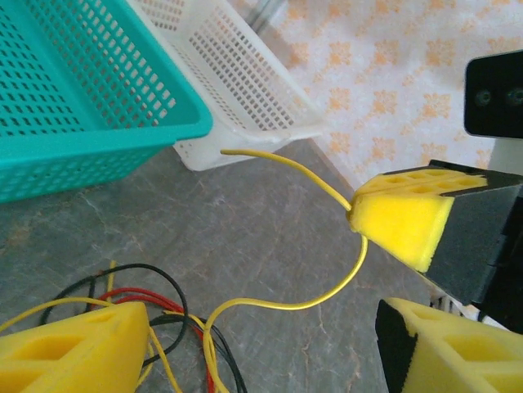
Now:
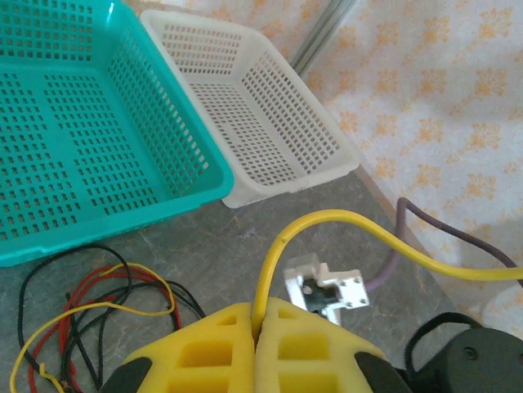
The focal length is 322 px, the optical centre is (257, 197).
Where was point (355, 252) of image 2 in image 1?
[326, 224]
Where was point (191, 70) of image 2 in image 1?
hidden
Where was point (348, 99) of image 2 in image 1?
[299, 73]
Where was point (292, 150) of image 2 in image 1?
[253, 116]
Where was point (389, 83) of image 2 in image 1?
[342, 56]
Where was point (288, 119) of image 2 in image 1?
[247, 81]
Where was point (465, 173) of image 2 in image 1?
[418, 144]
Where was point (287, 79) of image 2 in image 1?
[243, 38]
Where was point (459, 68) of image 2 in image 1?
[411, 39]
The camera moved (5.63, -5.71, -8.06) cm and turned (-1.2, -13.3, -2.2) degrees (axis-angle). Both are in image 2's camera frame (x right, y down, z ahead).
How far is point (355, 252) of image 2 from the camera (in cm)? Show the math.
In image 1: (326, 224)
Lens distortion: small
With the camera's turn undone = (326, 224) rotated by (1.2, 13.3, 2.2) degrees = (409, 223)
Disparity in x = 409 - 355 = 54 px
Pixels from centre = 409 - 257 = 152 px
Depth = (focal length · move right - pixels from centre · move ahead) / disparity = (322 · 5.63 - 152 · (-8.06)) / 54 = (1812.86 - (-1225.12)) / 54 = 3037.98 / 54 = 56.3 cm
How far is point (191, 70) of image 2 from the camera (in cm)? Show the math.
In image 1: hidden, so can't triangulate
Depth ≈ 59.3 cm
